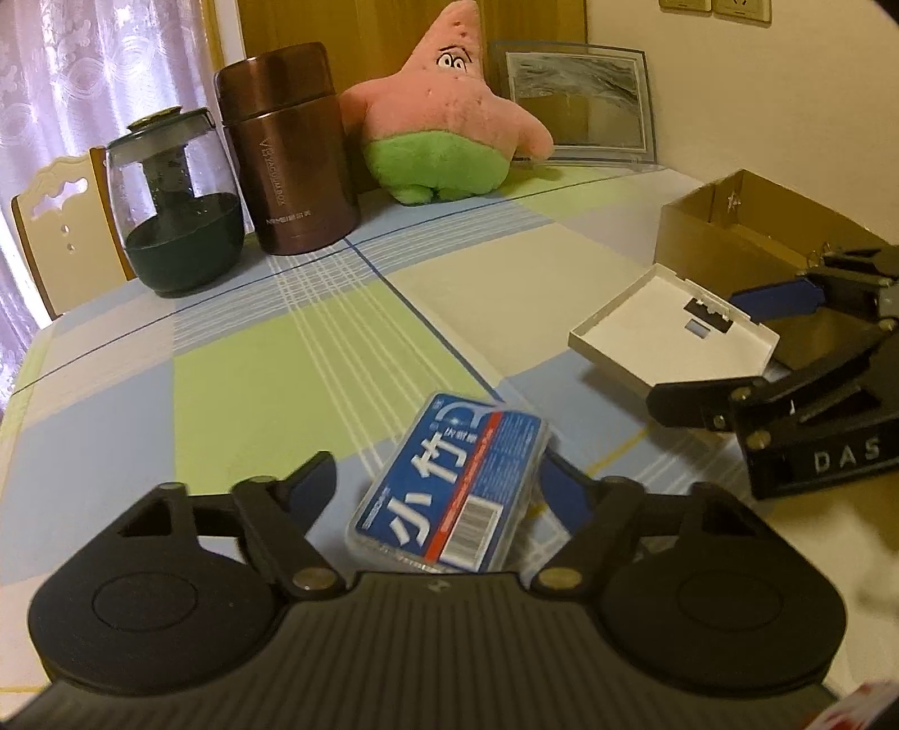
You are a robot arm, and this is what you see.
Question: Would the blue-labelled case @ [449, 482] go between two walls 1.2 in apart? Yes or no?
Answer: no

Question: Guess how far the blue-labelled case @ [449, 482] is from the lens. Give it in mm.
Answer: 145 mm

